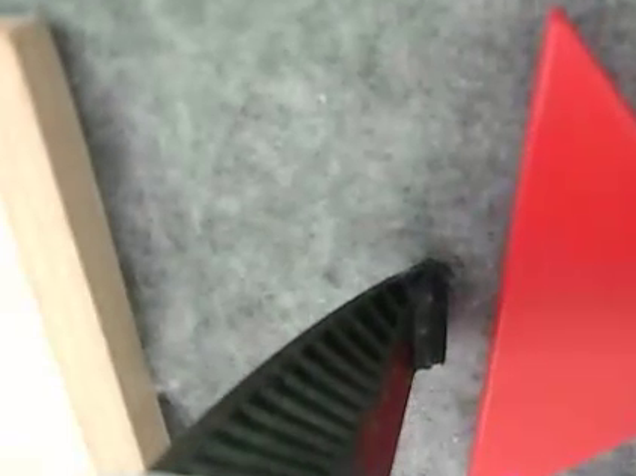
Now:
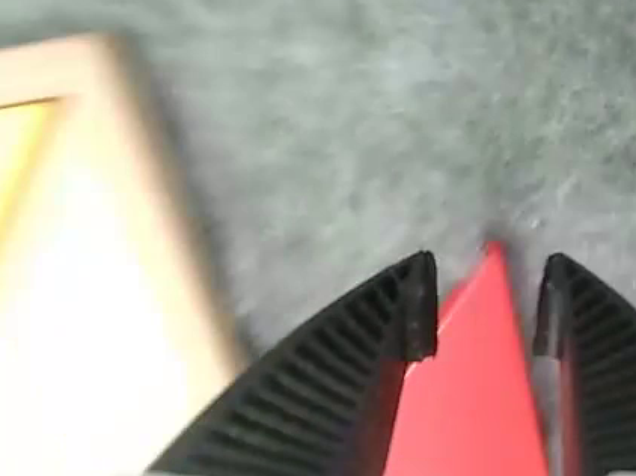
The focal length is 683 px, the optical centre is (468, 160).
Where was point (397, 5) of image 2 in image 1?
[425, 59]
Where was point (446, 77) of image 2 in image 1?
[471, 154]
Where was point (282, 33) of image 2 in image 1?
[271, 67]
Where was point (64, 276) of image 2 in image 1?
out of view
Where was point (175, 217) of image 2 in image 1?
[101, 266]
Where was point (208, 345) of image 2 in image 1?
[126, 416]
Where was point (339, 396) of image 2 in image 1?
on the gripper
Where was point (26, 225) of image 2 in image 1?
out of view
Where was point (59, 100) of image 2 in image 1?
out of view
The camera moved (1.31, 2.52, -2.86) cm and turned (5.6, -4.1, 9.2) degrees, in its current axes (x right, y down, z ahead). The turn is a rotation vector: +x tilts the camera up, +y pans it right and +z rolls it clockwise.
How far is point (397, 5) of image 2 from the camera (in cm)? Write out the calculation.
Same point in image 1: (425, 59)
Lens distortion: small
With the camera's turn undone = (425, 59) rotated by (-5.6, 4.1, -9.2) degrees = (464, 131)
Disparity in y = 131 - 5 = 126 px
Pixels from centre = 131 - 160 = -29 px
Depth = (focal length * move down - pixels from centre * move ahead) / disparity = (683 * 2.52 - (-29) * (-2.86)) / 126 = (1721.16 - 82.94) / 126 = 1638.22 / 126 = 13.0 cm
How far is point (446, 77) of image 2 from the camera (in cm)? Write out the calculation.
Same point in image 1: (471, 154)
Lens distortion: small
With the camera's turn undone = (471, 154) rotated by (-5.6, 4.1, -9.2) degrees = (524, 216)
Disparity in y = 216 - 77 = 139 px
Pixels from centre = 216 - 160 = 56 px
Depth = (focal length * move down - pixels from centre * move ahead) / disparity = (683 * 2.52 - 56 * (-2.86)) / 139 = (1721.16 - (-160.16)) / 139 = 1881.32 / 139 = 13.5 cm
